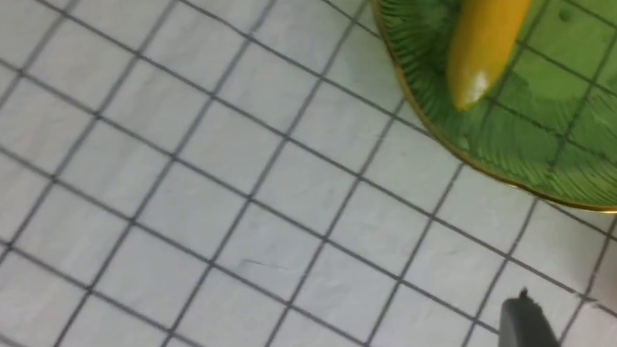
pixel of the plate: (x=611, y=129)
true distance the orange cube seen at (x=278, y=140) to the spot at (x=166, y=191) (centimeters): orange cube not visible
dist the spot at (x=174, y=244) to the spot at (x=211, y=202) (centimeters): 3.1
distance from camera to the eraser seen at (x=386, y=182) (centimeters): not visible
